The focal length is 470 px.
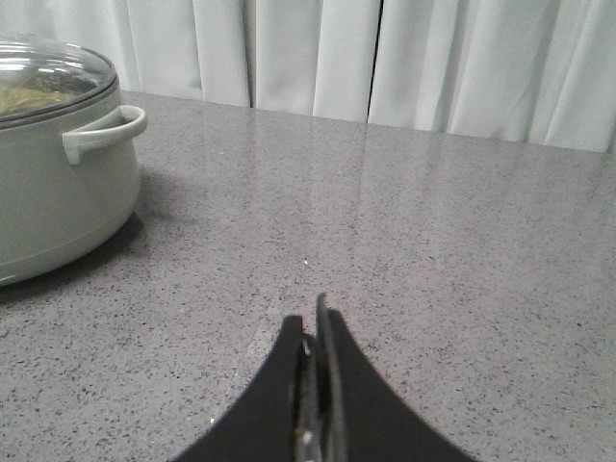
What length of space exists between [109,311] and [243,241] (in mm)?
138

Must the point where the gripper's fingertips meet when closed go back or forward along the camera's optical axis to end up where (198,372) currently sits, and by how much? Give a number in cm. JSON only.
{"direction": "forward", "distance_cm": 20.0}

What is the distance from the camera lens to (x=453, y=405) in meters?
0.30

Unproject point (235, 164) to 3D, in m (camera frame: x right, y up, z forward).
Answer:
(-0.090, 0.072, 0.609)

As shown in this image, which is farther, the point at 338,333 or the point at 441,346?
the point at 441,346

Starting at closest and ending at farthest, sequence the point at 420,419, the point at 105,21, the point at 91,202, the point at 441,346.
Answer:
the point at 420,419 < the point at 441,346 < the point at 91,202 < the point at 105,21

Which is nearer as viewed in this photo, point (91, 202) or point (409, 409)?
point (409, 409)

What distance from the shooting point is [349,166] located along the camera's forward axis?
624mm

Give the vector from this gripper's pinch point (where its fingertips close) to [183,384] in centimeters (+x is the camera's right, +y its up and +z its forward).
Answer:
(-8.2, -7.4, 19.1)

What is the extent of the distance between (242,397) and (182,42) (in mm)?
796

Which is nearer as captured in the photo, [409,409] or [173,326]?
[409,409]

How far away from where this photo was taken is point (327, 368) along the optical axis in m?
0.09

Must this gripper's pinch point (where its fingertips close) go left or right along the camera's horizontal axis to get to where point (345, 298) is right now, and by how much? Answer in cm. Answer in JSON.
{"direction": "right", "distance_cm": 3.0}

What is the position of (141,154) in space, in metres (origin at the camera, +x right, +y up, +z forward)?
(-0.214, 0.085, 0.620)

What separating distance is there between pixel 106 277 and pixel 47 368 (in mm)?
96

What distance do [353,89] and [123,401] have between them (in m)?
0.59

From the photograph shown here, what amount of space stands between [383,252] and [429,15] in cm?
41.3

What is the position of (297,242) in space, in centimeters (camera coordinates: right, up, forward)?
(-0.7, -2.1, 45.8)

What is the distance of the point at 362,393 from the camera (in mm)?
78

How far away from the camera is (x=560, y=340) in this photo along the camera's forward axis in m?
0.36

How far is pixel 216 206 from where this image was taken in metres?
0.51

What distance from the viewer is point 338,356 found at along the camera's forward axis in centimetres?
9.0

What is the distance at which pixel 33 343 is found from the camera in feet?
1.09

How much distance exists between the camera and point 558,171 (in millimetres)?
642

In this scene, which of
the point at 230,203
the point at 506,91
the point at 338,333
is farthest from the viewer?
the point at 506,91

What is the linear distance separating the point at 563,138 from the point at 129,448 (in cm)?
70.7

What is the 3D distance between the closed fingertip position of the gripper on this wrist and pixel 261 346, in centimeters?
23.2
